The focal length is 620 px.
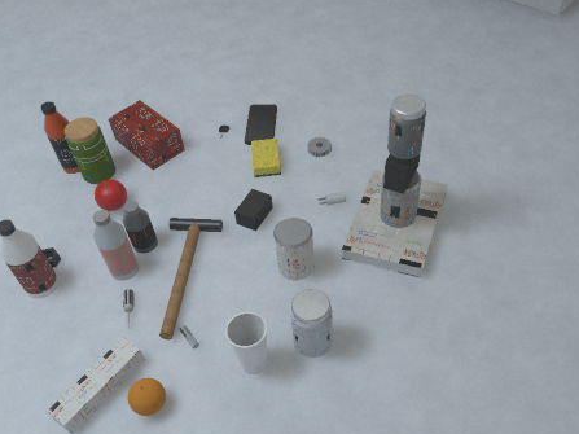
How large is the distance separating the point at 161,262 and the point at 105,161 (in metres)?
0.298

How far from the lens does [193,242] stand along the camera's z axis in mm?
1285

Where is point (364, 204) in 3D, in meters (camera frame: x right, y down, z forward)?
(0.156, -0.026, 1.314)

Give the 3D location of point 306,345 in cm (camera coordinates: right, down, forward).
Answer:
(2.9, 22.4, 107.7)

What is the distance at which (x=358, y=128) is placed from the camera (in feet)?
4.987

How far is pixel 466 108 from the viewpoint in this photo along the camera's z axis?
154.3 centimetres

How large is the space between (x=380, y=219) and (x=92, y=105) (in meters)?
0.847

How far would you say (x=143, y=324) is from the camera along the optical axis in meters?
1.185

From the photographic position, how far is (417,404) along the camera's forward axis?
40.91 inches

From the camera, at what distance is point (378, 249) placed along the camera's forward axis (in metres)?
1.231

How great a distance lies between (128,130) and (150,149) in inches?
3.38

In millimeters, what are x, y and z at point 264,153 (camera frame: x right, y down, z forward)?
(-57, -144, 1440)

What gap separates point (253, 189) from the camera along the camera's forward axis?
1352 mm

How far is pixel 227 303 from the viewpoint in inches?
47.40

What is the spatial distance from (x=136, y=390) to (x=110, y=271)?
0.302 metres

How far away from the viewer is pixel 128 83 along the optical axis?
170.8cm
